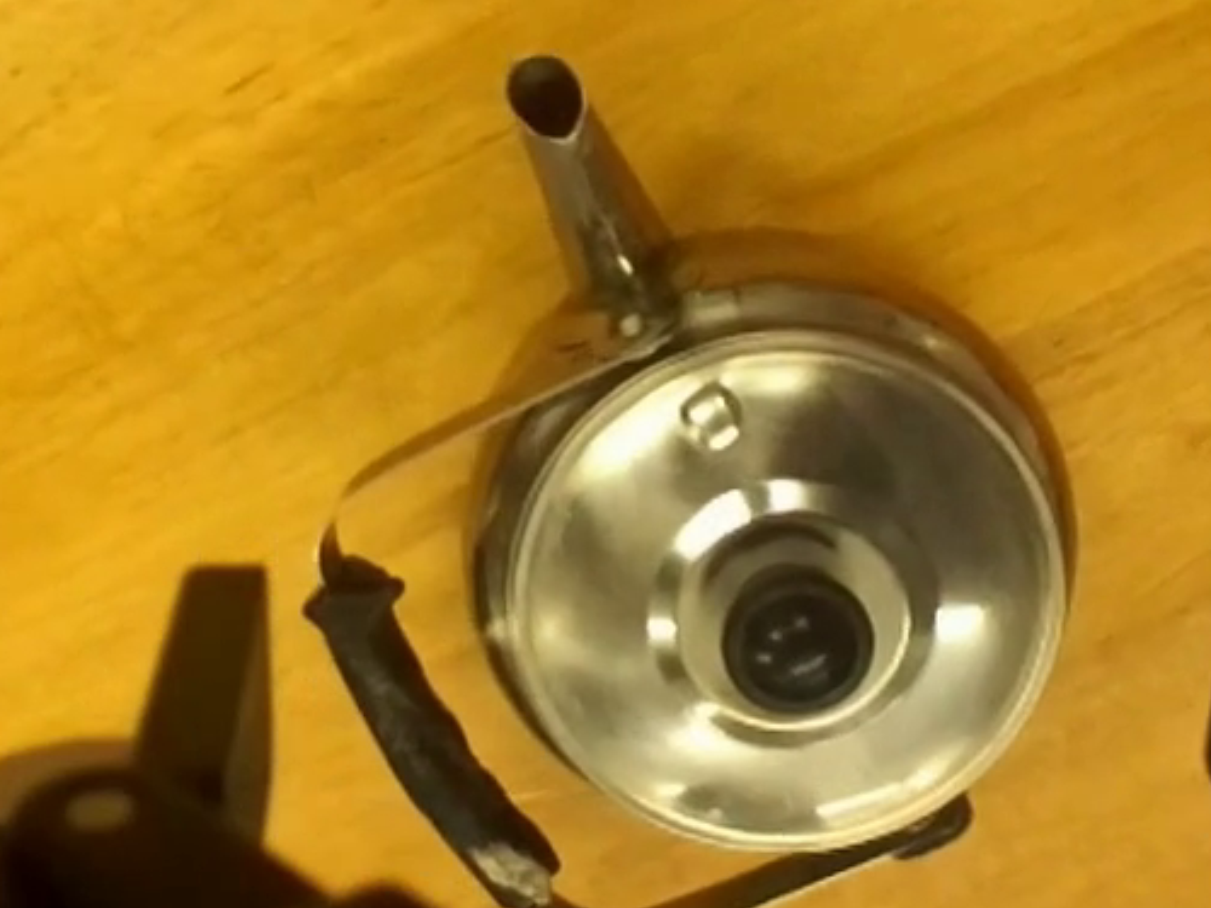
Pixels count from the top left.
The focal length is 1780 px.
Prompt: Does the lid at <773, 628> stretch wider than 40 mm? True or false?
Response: true

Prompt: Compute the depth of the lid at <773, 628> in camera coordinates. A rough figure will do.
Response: approx. 288 mm

